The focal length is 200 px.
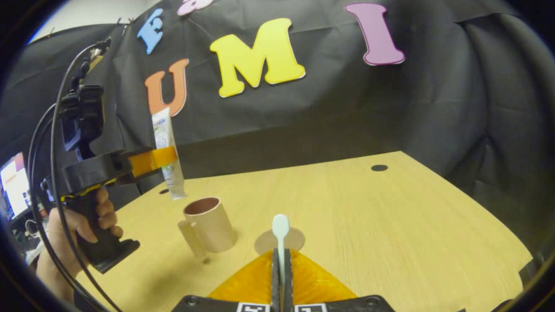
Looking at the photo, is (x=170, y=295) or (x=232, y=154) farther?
(x=232, y=154)

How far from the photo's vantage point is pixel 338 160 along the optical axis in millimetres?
711

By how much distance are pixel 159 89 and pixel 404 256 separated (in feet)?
3.873

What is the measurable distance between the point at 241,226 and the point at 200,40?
92.8 centimetres

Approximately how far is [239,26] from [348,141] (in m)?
0.718

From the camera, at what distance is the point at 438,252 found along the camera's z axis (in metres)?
0.186

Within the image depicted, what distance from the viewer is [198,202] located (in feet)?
1.151

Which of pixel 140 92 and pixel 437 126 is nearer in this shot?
pixel 437 126

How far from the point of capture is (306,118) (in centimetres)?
69.2

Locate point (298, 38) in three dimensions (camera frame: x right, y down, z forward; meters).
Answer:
(0.075, -0.502, 0.623)

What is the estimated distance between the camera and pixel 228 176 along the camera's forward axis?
2.581 ft

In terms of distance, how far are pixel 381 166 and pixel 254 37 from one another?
0.730m

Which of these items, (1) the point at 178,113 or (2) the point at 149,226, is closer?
(2) the point at 149,226

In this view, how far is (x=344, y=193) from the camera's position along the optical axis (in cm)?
45.8

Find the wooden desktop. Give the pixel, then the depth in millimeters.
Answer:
(382, 231), 284 millimeters

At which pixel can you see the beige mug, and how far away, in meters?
[209, 223], 0.299 meters

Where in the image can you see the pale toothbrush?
(280,241)

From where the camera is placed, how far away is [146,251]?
33.0 centimetres

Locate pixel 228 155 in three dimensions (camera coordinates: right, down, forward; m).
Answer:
(-0.199, -0.004, 0.801)

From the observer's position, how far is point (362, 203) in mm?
390
